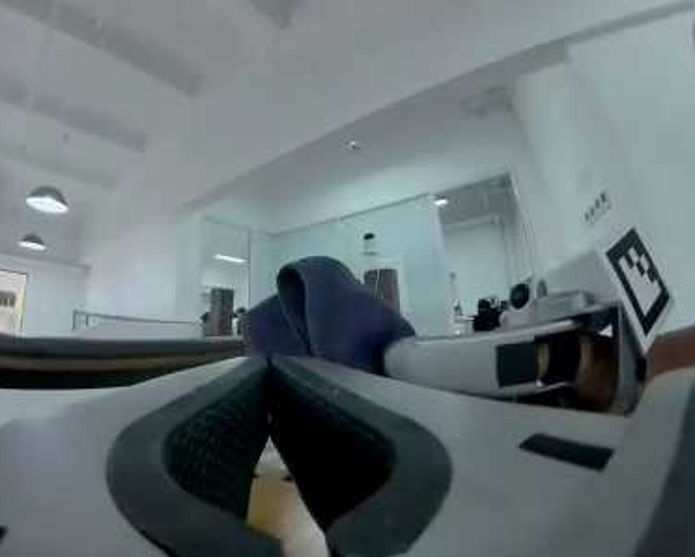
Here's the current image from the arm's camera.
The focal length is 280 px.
Query: please estimate depth for the cloth at pixel (322, 309)
Result: 0.14m
Query: the depth at the spot at pixel (208, 204)?
Result: 3.27m
Query: What's the distance from my viewpoint to the spot at pixel (488, 210)?
Result: 4.46m
Query: Tell which is farther away: the spot at pixel (249, 47) or the spot at pixel (75, 227).
Result: the spot at pixel (75, 227)
Query: Calculate the distance from the spot at pixel (488, 210) to the cloth at pixel (322, 309).
Result: 5.00m
Query: distance from camera to the spot at pixel (238, 118)?
Result: 2.67m
Query: How far is it from the spot at pixel (208, 204) over to the spot at pixel (249, 47)?
Result: 2.16m
